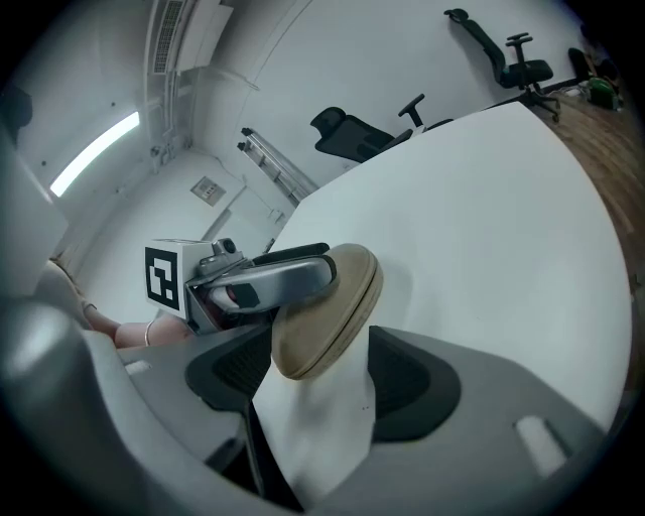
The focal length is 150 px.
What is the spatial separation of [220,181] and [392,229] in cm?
328.4

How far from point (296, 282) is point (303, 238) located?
0.318 meters

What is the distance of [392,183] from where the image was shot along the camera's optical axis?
24.4cm

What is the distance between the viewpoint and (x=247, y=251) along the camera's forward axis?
2689 mm

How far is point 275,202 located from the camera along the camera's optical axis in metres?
2.981

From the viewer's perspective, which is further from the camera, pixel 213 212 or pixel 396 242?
pixel 213 212

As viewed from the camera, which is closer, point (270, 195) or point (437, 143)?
point (437, 143)

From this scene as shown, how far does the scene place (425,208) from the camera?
0.165 m

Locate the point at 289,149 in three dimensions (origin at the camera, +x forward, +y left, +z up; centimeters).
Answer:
(198.1, 43.6, 151.3)

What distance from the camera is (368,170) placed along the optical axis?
34.8 cm

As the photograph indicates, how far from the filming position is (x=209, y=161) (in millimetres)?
2339

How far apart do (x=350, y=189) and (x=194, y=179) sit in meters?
3.157

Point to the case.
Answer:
[328, 307]

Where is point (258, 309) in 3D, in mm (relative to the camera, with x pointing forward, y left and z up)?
(99, 43, -41)

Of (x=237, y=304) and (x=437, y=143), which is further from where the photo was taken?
(x=437, y=143)

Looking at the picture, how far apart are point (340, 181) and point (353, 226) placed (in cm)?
25.3

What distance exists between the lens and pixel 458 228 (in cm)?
11.9

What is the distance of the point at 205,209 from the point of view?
7.318ft
